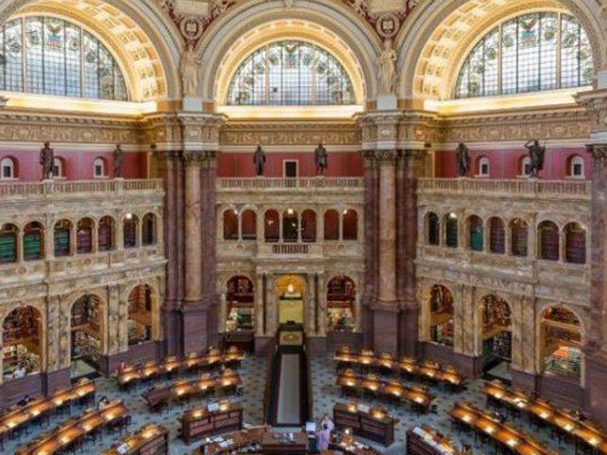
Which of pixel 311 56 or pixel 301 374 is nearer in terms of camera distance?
pixel 301 374

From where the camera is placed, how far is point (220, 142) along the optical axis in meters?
39.7

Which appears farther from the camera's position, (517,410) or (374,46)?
(374,46)

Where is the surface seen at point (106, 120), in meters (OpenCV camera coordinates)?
(-10.57, -5.74, 36.25)

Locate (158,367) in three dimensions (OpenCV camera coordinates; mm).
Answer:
(-7288, 6989, 34118)

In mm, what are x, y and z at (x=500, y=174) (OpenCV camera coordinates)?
(10370, -2778, 35988)

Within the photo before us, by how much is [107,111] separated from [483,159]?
20.3 meters

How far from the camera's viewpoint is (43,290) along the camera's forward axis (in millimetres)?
32067

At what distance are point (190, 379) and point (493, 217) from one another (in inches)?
654

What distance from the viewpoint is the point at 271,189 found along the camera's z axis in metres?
37.8

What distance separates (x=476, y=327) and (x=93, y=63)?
2455 cm

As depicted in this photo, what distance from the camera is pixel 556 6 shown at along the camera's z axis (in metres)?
33.1

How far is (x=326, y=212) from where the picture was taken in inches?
1550

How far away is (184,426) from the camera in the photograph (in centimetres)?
2748

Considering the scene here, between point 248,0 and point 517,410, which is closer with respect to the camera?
point 517,410

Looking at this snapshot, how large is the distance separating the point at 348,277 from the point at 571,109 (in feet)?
49.2

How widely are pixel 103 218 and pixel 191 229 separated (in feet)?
15.3

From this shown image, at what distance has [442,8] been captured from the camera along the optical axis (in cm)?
3398

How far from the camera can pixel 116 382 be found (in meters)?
34.2

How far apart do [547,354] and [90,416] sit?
21872 mm

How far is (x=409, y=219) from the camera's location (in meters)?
36.9
